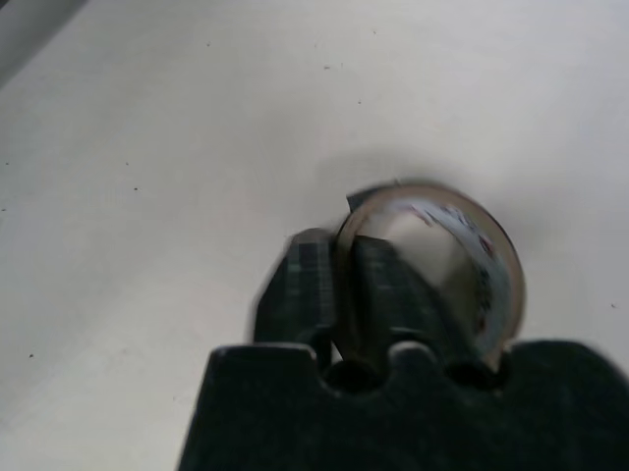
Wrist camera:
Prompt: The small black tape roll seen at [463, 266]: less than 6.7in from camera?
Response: yes

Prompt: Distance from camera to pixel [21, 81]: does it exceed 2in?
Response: yes

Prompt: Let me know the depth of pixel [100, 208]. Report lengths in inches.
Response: 4.5in

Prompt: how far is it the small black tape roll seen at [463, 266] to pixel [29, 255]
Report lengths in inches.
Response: 4.9in

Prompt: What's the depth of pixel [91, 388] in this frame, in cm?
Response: 10.7cm

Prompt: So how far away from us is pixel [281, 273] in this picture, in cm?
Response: 9.4cm

